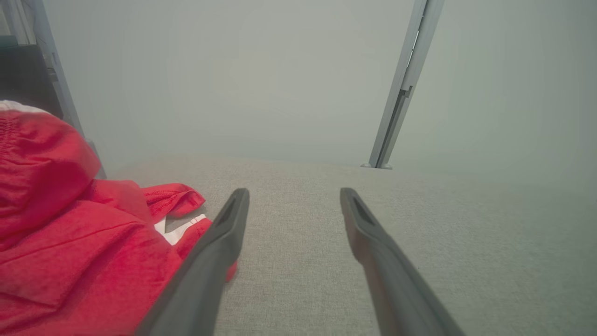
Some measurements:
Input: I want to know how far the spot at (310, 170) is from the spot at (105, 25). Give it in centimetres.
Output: 67.8 cm
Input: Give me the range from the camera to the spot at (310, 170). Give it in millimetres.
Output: 440 mm
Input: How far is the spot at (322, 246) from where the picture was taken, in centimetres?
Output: 27.1 cm
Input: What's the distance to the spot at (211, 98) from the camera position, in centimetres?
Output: 67.1 cm
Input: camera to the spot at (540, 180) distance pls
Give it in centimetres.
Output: 82.1 cm
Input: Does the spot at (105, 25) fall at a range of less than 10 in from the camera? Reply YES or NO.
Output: NO
